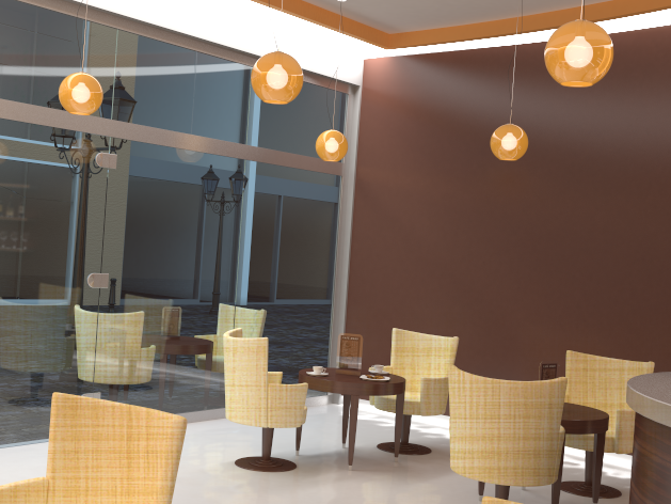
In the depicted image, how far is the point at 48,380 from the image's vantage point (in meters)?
7.49

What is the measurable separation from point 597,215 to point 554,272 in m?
0.68

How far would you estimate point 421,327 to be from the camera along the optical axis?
9.80 meters

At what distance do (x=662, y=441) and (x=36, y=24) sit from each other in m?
5.42

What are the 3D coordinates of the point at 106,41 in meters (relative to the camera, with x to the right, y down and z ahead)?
(-1.89, -1.74, 7.75)

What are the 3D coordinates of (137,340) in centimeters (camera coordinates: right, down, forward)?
(-172, 76, 818)

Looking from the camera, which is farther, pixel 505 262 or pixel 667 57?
pixel 505 262

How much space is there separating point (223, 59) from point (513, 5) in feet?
8.87

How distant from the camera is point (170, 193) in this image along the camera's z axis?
8.39 m

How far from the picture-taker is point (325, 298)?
10245mm

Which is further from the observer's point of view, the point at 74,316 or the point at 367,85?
the point at 367,85

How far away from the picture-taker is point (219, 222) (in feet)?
29.2

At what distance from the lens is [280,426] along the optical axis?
698cm

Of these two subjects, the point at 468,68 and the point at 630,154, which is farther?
the point at 468,68

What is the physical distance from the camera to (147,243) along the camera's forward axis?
8.22 m

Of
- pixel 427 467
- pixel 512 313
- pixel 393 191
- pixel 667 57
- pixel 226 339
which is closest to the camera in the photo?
pixel 226 339

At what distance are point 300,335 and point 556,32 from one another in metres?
6.18

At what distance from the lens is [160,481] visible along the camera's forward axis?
11.6 feet

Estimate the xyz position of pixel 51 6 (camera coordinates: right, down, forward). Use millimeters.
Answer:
(-2209, -1906, 7310)

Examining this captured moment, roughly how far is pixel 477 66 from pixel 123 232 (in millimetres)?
3938

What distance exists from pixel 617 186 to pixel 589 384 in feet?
6.27

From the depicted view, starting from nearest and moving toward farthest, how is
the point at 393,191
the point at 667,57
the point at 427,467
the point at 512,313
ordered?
the point at 427,467 → the point at 667,57 → the point at 512,313 → the point at 393,191

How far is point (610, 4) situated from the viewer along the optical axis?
8.22m
